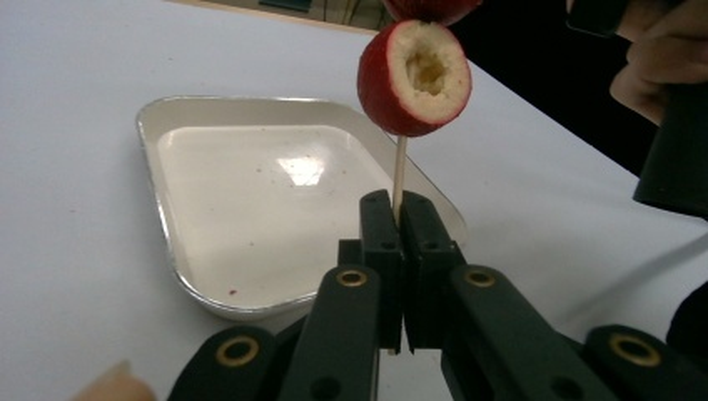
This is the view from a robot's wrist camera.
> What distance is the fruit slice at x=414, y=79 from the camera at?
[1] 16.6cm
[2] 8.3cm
[2] 8.3cm
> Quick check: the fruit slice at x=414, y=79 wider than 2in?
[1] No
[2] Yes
[1] No
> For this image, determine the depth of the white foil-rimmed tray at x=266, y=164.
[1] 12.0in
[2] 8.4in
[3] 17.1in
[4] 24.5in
[2] 8.4in
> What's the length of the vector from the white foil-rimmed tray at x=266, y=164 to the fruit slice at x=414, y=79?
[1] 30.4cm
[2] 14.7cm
[2] 14.7cm
